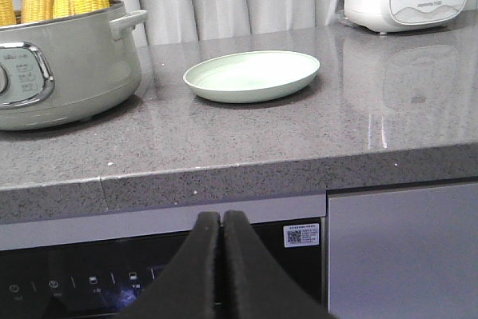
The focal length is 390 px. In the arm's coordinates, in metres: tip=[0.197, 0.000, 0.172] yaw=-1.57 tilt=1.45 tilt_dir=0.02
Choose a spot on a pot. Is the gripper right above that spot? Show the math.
Pot: at (59, 70)
Going straight down, the gripper lands at: (222, 241)
Error right in the picture: about -0.196 m
Error up in the picture: about 0.362 m
Picture right, in the arm's axes = (cos(yaw), sin(yaw)) = (cos(-1.57), sin(-1.57)) = (0.001, -1.000)
Picture up, in the arm's axes = (-sin(yaw), cos(yaw)) = (1.000, 0.001)
Move = error right * picture right + error up * picture up = -0.196 * (0.001, -1.000) + 0.362 * (1.000, 0.001) = (0.362, 0.196) m
New position = tip + move = (0.197, 0.000) + (0.362, 0.196) = (0.559, 0.196) m
Length of the move = sqrt(0.362^2 + 0.196^2) = 0.412 m
Lined up (within 0.02 m)? 0.412 >= 0.02, so no
